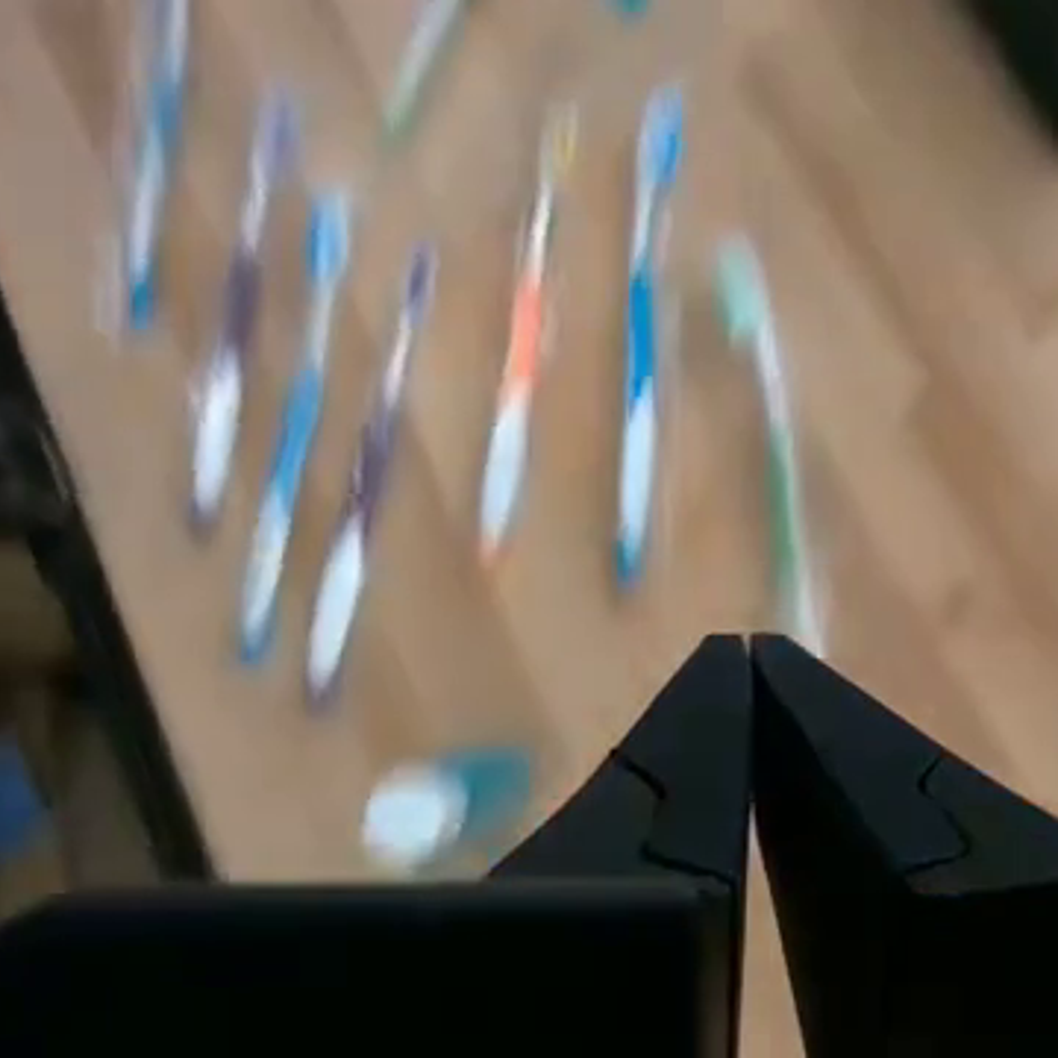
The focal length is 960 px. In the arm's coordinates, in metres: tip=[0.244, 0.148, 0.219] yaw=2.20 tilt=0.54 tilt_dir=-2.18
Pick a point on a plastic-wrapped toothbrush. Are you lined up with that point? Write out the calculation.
Plastic-wrapped toothbrush: pixel (221, 371)
Spot straight below the gripper: (829, 666)
Gap right in the image ≈ -0.240 m
Gap up in the image ≈ 0.118 m
Image right, in the arm's axes = (cos(yaw), sin(yaw)) = (cos(2.20), sin(2.20)) = (-0.589, 0.808)
Image up, in the arm's axes = (-sin(yaw), cos(yaw)) = (-0.808, -0.589)
Move = gap right × image right + gap up × image up = -0.240 × (-0.589, 0.808) + 0.118 × (-0.808, -0.589) = (0.046, -0.263) m
New position = tip + move = (0.244, 0.148) + (0.046, -0.263) = (0.290, -0.115) m
Length of the move = √(0.046² + (-0.263)²) = 0.267 m
Lined up (within 0.02 m)? 0.267 ≥ 0.02, so no
